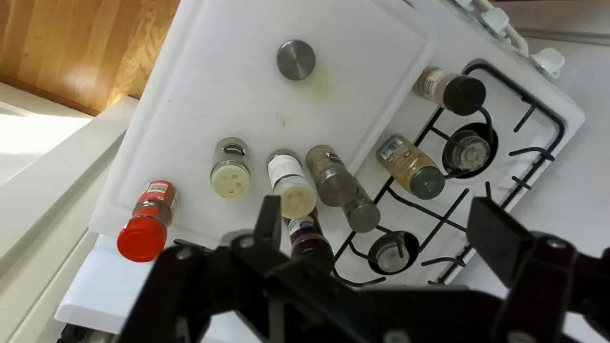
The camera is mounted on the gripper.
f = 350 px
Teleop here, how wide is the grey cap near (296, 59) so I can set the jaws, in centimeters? 4 cm
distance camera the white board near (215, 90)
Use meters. 0.41 m
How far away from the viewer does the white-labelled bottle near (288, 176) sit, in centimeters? 39 cm
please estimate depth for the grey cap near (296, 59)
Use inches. 16 in
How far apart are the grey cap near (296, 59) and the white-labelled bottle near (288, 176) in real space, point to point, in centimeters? 13 cm
